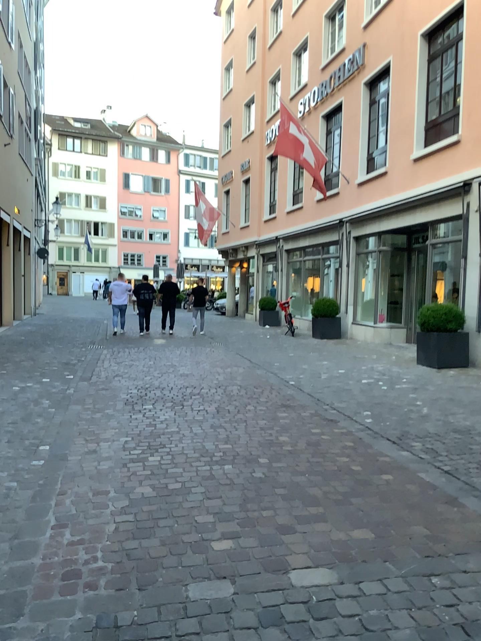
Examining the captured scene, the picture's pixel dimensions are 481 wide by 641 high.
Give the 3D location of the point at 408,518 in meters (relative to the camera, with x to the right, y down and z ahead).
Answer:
(0.95, 1.15, 3.00)

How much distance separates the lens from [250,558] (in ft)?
8.27

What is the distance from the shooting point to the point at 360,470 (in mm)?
3805

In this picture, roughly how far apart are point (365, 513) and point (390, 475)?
74cm

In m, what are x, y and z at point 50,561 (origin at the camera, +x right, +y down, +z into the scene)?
(-0.90, 1.18, 2.54)

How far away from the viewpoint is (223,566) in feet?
8.06

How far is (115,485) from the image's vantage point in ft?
11.3

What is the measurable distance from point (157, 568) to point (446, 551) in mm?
1403

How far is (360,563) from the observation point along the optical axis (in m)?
2.48

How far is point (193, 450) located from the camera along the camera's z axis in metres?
4.22

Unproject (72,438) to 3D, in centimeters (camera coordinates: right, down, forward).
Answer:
(-142, 106, 454)

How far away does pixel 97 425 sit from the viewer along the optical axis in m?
4.93

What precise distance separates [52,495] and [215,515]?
1.08 m

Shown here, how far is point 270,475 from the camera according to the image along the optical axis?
364 centimetres

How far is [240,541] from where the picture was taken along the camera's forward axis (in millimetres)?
2693
